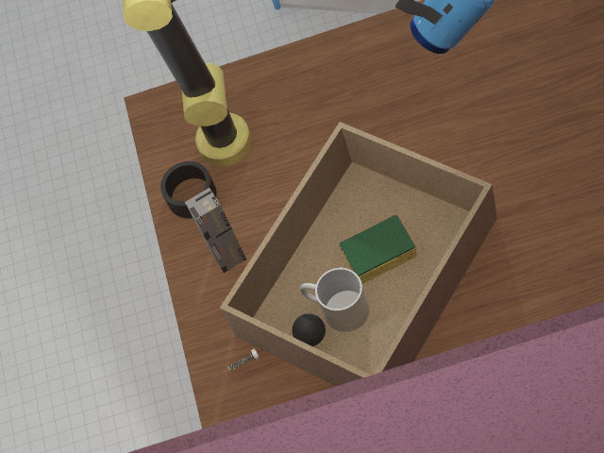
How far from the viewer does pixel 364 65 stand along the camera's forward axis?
2.725 meters

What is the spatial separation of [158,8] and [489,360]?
32.93 inches

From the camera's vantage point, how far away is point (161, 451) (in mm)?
1784

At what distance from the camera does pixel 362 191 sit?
8.504 feet

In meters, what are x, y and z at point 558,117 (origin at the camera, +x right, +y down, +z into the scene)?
(0.460, -0.196, 2.593)

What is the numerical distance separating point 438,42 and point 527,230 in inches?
14.31

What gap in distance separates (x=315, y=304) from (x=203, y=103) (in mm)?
399

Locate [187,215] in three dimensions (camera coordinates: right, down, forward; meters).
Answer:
(-0.209, -0.020, 2.627)

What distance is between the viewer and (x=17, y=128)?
3762 mm

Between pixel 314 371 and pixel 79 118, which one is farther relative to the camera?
pixel 79 118

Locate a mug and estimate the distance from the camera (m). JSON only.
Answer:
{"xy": [340, 299], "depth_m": 2.493}

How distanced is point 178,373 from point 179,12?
1.040 m

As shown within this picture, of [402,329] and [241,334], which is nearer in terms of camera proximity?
[402,329]

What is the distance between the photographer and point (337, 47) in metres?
2.756

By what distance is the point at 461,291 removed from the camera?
246.6 centimetres

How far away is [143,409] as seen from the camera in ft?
10.871

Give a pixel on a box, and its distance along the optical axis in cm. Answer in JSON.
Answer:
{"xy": [215, 229], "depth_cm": 244.9}

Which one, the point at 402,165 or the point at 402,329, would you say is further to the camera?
the point at 402,165

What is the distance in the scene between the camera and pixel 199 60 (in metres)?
2.448
